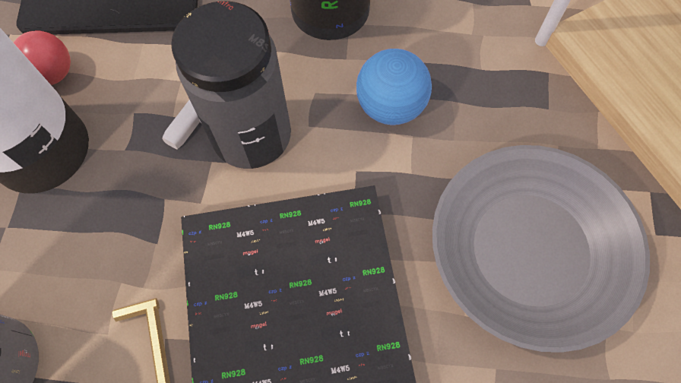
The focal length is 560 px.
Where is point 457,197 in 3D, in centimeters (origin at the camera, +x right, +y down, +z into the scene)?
(8.4, 0.5, 40.5)

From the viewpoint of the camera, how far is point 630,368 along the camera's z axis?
1.236 ft

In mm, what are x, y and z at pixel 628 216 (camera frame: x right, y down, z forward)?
(201, 17, 395)

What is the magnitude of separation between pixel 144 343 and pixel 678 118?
423 mm

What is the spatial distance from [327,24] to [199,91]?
16.1cm

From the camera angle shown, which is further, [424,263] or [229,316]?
[424,263]

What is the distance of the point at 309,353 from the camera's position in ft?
1.198

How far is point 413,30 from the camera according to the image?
0.481 meters

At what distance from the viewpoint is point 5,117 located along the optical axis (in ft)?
1.144

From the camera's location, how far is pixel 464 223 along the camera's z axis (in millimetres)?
406

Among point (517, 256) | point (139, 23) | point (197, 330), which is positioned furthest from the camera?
point (139, 23)

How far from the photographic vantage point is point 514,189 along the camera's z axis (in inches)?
16.48

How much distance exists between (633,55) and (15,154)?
0.463m

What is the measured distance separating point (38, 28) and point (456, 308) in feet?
1.342

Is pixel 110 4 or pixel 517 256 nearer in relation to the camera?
pixel 517 256

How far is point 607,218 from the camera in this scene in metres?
0.402

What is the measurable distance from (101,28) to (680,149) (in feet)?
1.540

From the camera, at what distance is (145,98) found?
18.05 inches

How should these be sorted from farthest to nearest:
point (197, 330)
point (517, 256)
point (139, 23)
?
1. point (139, 23)
2. point (517, 256)
3. point (197, 330)

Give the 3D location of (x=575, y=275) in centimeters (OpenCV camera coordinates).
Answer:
(16.5, 5.9, 39.6)

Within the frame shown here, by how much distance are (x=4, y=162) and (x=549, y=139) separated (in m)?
0.395

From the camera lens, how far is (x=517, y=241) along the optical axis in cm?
40.6

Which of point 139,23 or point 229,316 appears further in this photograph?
point 139,23
